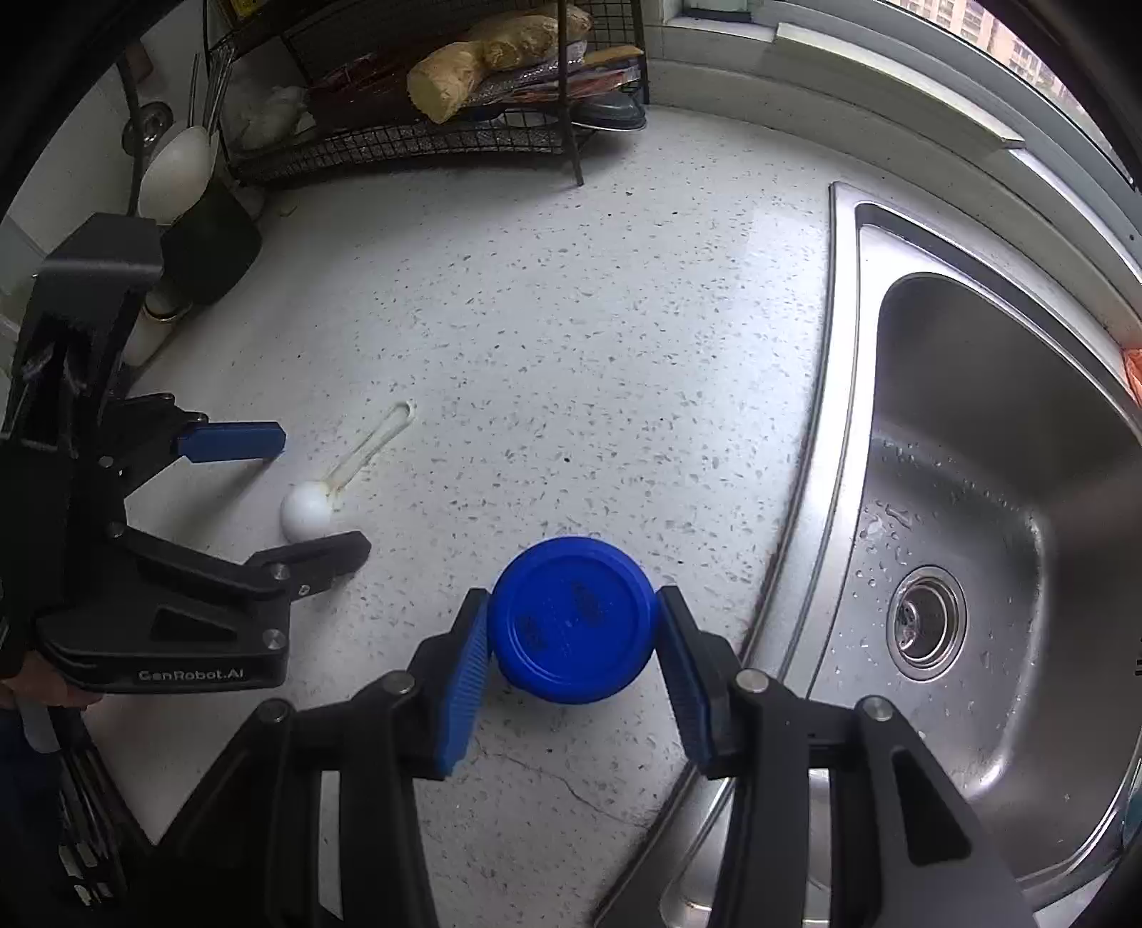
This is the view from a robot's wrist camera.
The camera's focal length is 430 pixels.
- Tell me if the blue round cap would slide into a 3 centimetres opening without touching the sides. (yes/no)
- no
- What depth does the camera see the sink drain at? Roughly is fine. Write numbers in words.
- twenty-nine centimetres
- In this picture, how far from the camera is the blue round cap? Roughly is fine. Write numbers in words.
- ten centimetres
